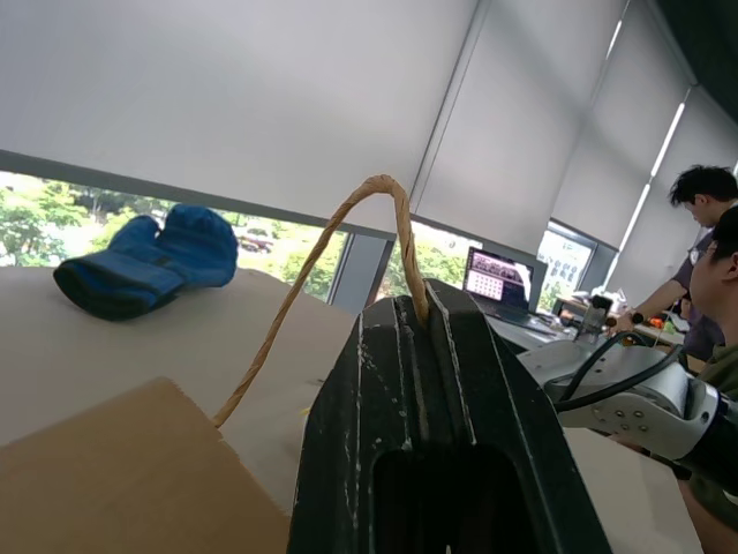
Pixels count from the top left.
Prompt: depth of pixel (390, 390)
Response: Approx. 6.3 cm

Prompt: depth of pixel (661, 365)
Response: Approx. 30.8 cm

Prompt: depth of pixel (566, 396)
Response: Approx. 31.6 cm

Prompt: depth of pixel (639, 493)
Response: Approx. 52.7 cm

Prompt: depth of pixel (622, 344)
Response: Approx. 33.7 cm

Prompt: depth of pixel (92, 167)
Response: Approx. 85.9 cm

